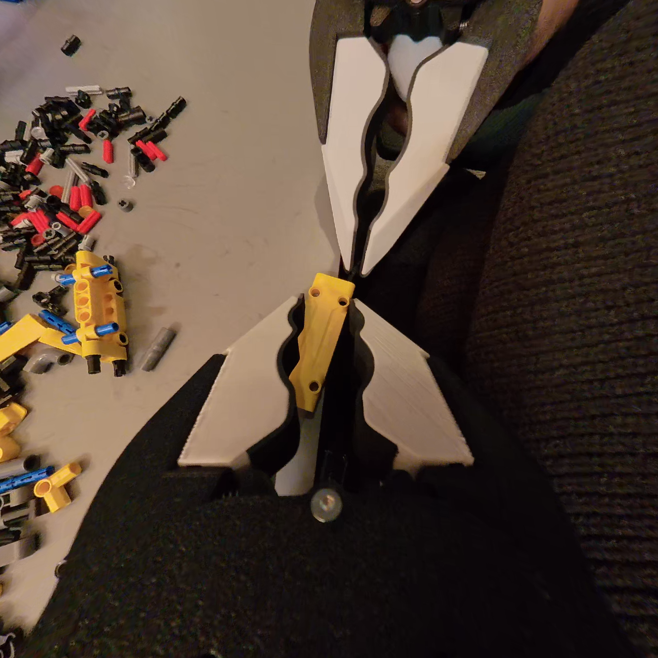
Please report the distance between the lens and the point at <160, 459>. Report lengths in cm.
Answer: 6.3
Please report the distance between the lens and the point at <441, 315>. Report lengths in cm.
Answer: 14.9
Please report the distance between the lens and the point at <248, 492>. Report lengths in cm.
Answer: 5.7
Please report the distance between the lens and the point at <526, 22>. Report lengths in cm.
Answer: 10.3
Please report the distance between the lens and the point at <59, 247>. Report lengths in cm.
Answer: 16.3
